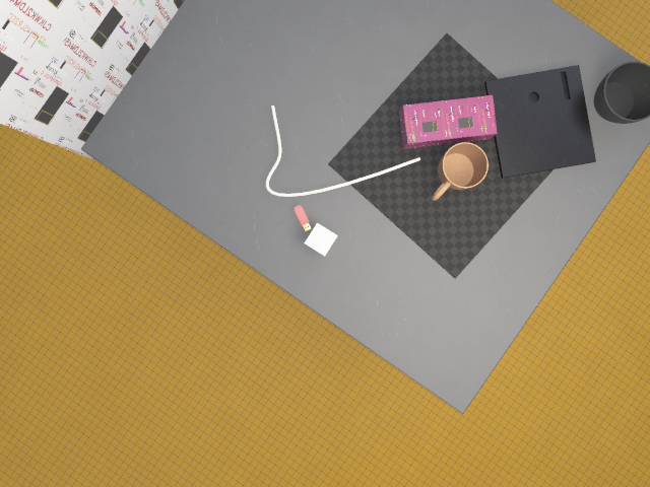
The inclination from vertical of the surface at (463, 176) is 90 deg.
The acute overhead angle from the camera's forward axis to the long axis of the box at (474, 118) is 84 deg.
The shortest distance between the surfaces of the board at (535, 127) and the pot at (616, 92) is 1.5cm.
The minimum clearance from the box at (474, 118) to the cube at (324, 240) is 20.5cm.
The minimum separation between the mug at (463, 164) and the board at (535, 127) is 4.5cm.
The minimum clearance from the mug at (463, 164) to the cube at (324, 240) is 18.2cm.
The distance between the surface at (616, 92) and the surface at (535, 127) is 16.9cm.
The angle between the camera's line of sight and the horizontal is 89 deg.
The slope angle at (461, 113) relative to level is 0 deg.
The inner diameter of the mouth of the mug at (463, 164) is 7.6cm.
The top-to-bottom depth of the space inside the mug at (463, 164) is 6.9cm.
